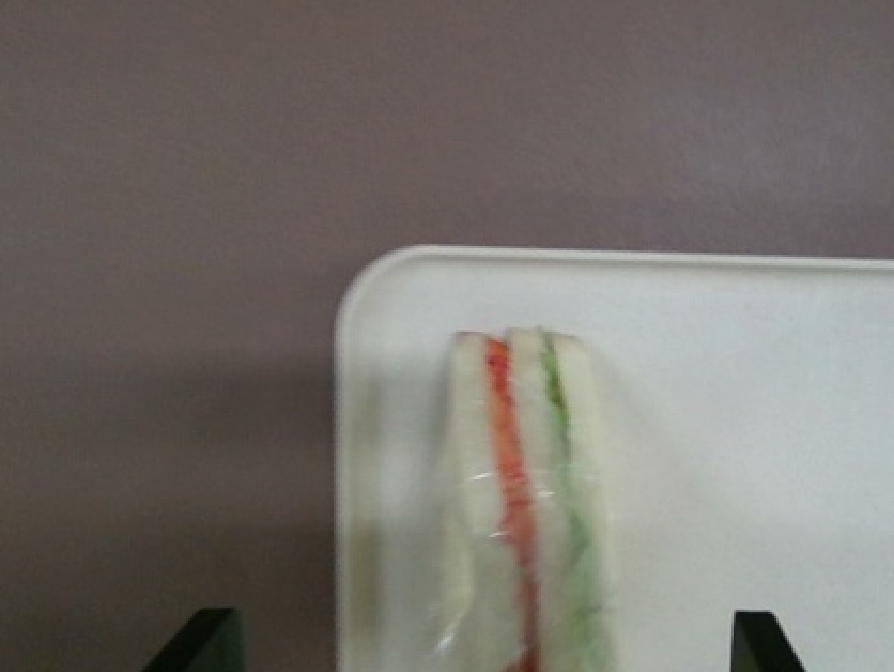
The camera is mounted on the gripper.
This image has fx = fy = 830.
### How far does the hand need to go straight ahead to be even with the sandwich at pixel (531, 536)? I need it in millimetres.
Around 86 mm

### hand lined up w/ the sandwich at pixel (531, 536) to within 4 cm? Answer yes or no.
Yes

